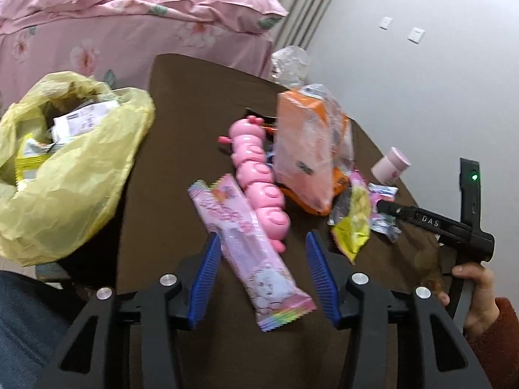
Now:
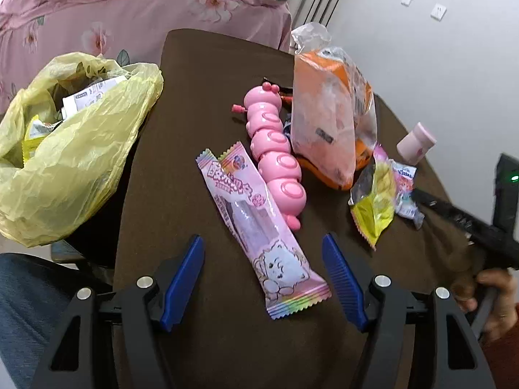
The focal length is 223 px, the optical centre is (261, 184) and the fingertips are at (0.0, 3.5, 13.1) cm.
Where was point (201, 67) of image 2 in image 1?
[188, 96]
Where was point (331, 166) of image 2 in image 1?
[310, 194]
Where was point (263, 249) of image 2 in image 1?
[253, 270]
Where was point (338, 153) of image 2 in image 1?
[317, 183]
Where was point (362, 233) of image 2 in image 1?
[341, 250]
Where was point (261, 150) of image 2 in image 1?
[247, 180]
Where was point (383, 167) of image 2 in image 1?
[359, 190]
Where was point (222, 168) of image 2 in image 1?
[214, 198]
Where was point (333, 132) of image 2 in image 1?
[312, 164]
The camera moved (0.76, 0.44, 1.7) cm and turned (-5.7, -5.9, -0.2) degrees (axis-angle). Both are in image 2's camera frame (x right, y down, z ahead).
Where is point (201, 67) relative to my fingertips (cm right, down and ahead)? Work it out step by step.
Same point in image 1: (188, 96)
Lens distortion: too large to triangulate
Depth ≈ 25.1 cm
Right of the camera ≈ -7.8 cm
Down from the camera ≈ -15.0 cm
From the fingertips = (right, down, depth) − fingertips = (-7.8, -15.0, 25.1) − (0.0, 3.5, 13.1) = (-7.8, -18.5, 12.0) cm
Is that point where the fingertips would close? no
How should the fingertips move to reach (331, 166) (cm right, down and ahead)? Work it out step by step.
Same point in image 1: (310, 194)
Lens distortion: small
Corrected for the turn = (310, 194) rotated by (5.7, 5.9, 0.2) degrees = (335, 172)
Disparity in y = 172 − 166 = 6 px, too small to triangulate
Depth ≈ 14.8 cm
Right of the camera ≈ 4.8 cm
Down from the camera ≈ -1.3 cm
From the fingertips = (right, down, depth) − fingertips = (4.8, -1.3, 14.8) − (0.0, 3.5, 13.1) = (4.8, -4.8, 1.7) cm
Is that point where the fingertips would close? no
